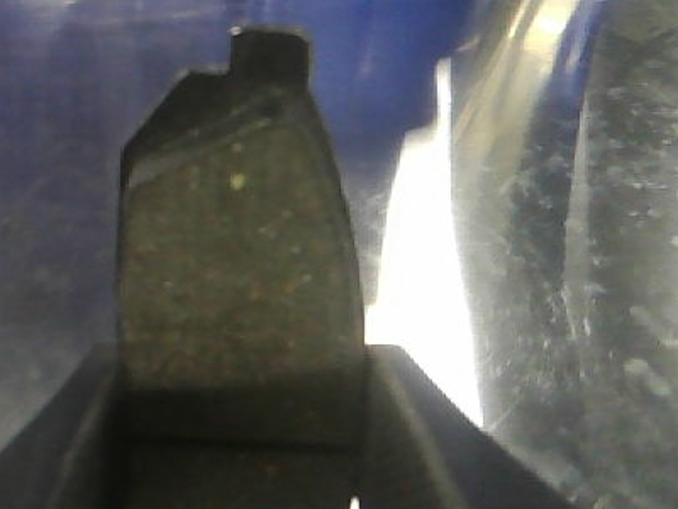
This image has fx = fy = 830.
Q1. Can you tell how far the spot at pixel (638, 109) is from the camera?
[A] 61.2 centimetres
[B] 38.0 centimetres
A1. [A] 61.2 centimetres

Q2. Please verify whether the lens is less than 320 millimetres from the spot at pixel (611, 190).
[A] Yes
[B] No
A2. [B] No

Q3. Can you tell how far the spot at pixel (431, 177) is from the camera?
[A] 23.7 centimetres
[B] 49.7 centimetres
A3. [B] 49.7 centimetres

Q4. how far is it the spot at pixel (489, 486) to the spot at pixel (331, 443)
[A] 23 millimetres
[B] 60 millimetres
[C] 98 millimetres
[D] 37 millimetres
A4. [D] 37 millimetres

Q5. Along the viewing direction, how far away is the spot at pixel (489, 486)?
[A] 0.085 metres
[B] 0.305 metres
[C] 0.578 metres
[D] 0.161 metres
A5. [A] 0.085 metres

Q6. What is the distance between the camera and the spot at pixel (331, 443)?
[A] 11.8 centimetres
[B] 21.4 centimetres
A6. [A] 11.8 centimetres

